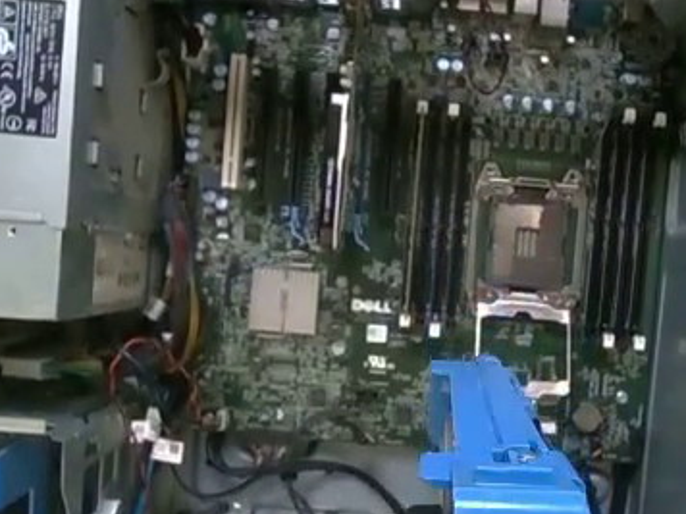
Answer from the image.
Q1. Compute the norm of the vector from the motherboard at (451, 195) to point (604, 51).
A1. 14.2 cm

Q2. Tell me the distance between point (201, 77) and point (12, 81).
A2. 15.8 cm

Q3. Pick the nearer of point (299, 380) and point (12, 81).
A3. Point (12, 81)

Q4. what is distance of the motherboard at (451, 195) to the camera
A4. 50.9 cm

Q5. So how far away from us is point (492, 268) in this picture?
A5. 50.7 cm

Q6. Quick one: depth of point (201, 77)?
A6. 52.2 cm

